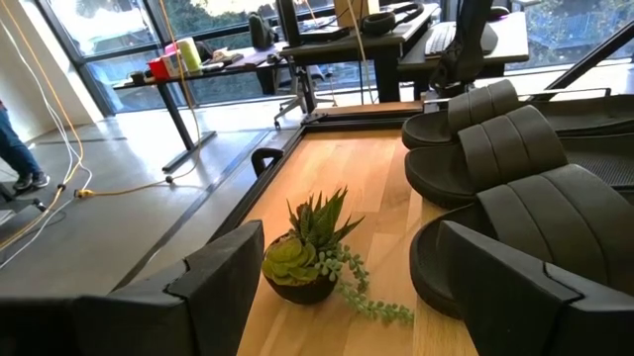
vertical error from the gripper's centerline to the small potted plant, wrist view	158 millimetres down
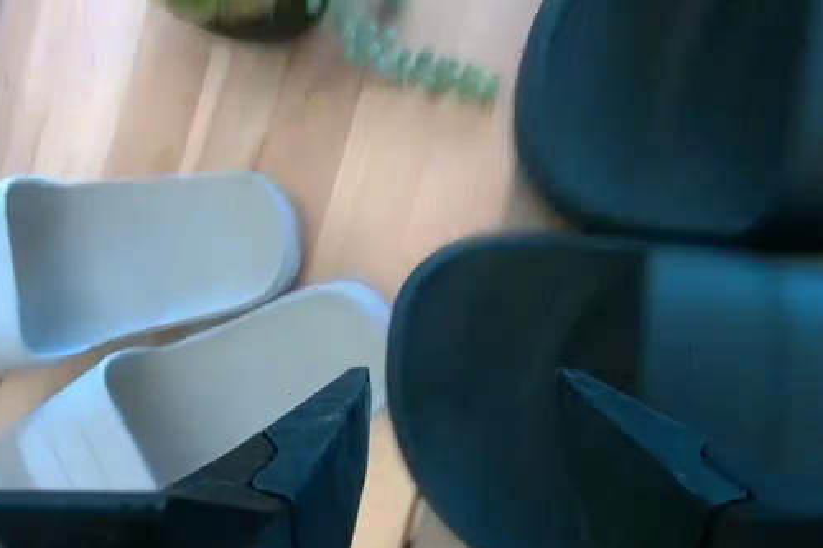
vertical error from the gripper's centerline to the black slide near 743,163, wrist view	34 millimetres up
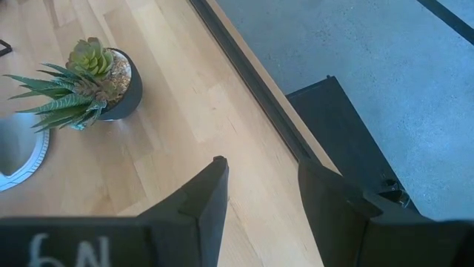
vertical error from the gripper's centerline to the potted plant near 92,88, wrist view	6 millimetres up
